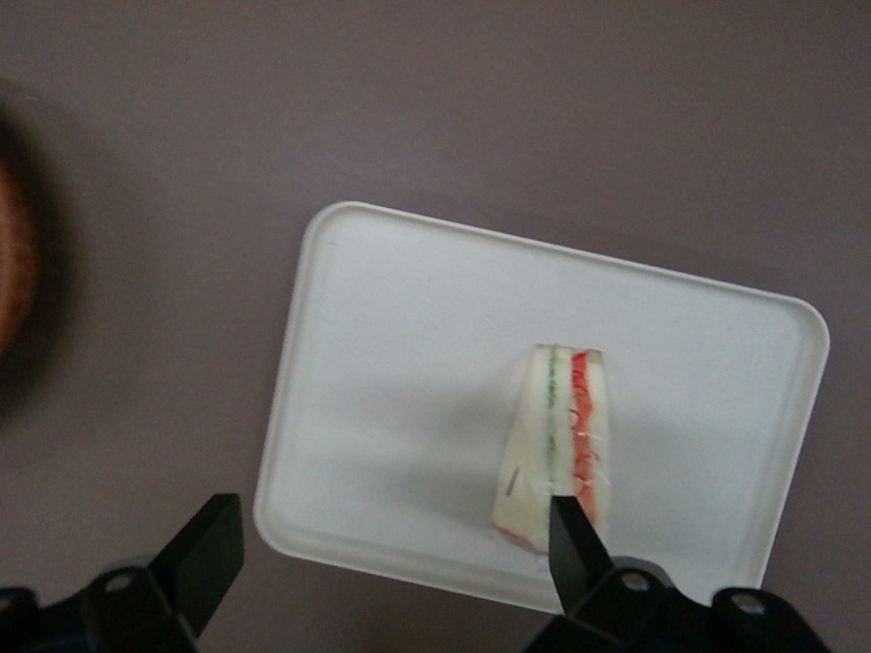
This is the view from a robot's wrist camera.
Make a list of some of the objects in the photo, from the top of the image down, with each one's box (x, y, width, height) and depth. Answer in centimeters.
brown round object: [0, 159, 38, 196], 33.8 cm
white rectangular tray: [254, 203, 575, 408], 38.5 cm
wrapped sandwich: [491, 346, 119, 208], 35.1 cm

